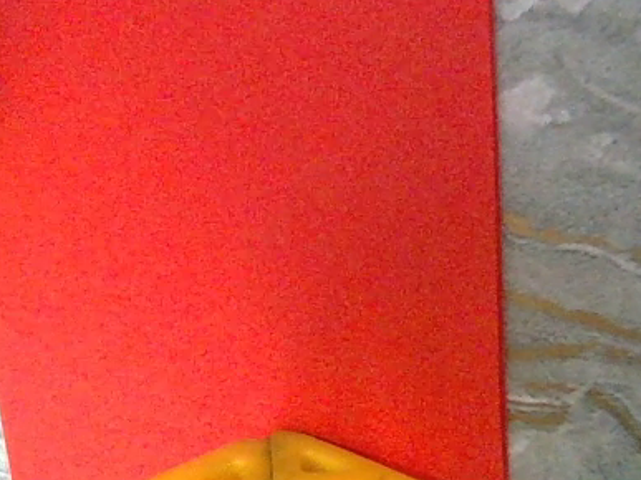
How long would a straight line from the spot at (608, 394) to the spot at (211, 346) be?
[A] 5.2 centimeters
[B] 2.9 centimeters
A

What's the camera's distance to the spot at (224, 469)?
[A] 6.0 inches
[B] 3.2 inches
B

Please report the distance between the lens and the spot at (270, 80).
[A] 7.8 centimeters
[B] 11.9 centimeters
A

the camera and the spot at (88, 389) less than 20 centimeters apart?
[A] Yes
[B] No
A

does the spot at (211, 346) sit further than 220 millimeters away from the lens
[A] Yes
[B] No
B

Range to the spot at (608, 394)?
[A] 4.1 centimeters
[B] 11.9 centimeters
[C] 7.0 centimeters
C

